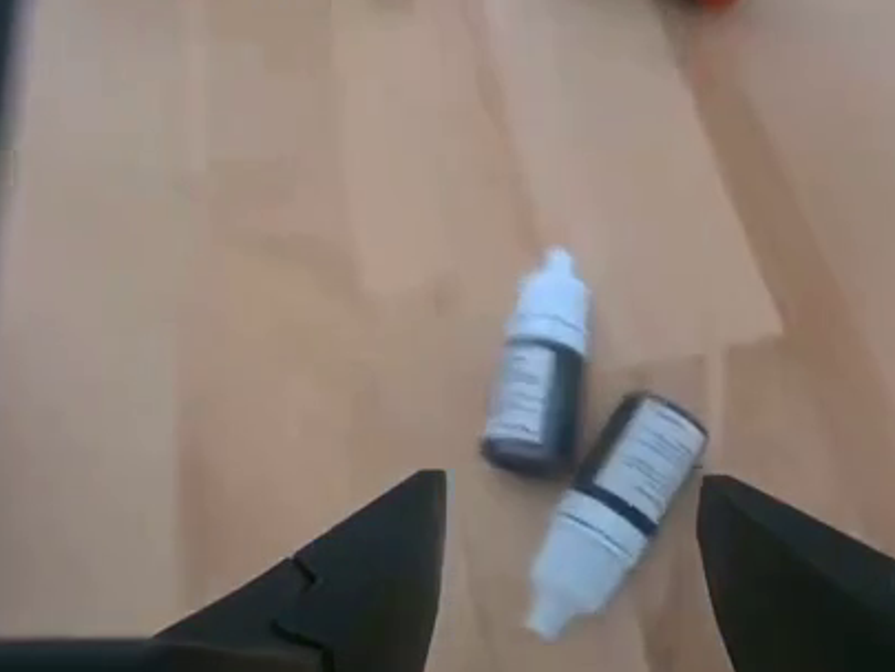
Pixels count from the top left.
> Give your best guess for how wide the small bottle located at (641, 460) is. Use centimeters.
Around 2 centimeters
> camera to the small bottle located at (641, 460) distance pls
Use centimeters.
Around 13 centimeters
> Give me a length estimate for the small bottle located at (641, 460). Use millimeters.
Around 52 millimeters
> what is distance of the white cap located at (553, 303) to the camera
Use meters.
Around 0.16 meters
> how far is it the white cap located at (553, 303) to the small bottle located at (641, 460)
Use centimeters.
Around 4 centimeters
